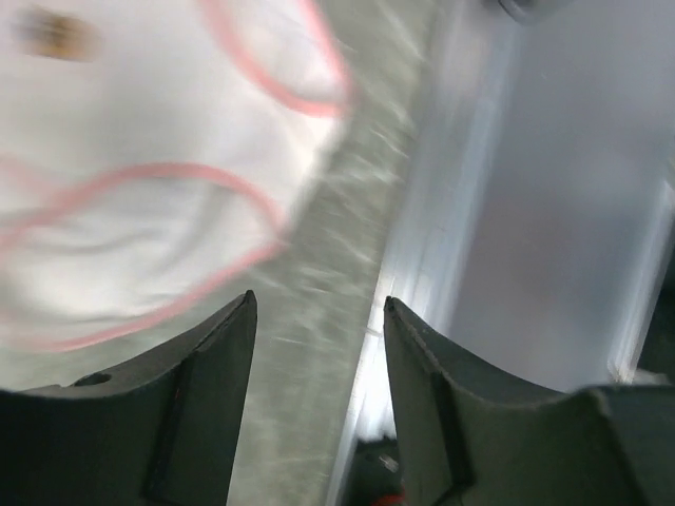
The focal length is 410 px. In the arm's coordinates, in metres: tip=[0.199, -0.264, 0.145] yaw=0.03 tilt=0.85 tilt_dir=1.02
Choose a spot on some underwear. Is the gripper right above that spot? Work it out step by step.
Underwear: at (138, 158)
Spot straight below the gripper: (214, 245)
Error right in the picture ≈ -0.041 m
Error up in the picture ≈ 0.052 m
Picture right, in the arm's axes = (cos(yaw), sin(yaw)) = (cos(0.03), sin(0.03)) = (1.000, 0.030)
Picture up, in the arm's axes = (-sin(yaw), cos(yaw)) = (-0.030, 1.000)
Move = error right * picture right + error up * picture up = -0.041 * (1.000, 0.030) + 0.052 * (-0.030, 1.000) = (-0.043, 0.051) m
Target = tip + move = (0.199, -0.264) + (-0.043, 0.051) = (0.156, -0.213) m
Distance to move = sqrt((-0.043)^2 + 0.051^2) = 0.067 m
Lined up (within 0.02 m)? 0.067 >= 0.02, so no
